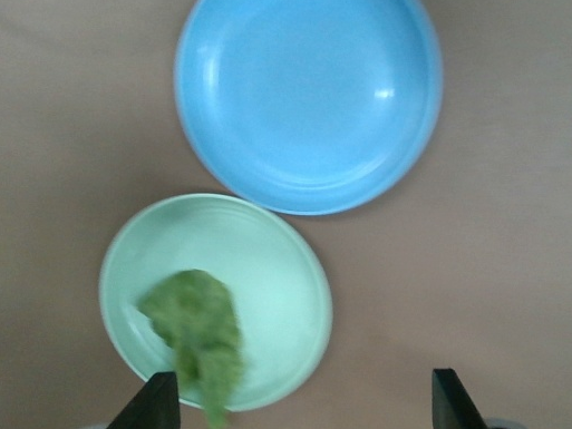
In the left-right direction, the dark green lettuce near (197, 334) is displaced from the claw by 10.5 centimetres to the left.
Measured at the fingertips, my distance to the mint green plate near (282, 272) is 20.6 centimetres.
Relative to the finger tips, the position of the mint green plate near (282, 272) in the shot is higher.
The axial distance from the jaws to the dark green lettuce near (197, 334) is 19.9 centimetres.
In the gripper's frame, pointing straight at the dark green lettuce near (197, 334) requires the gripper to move down.
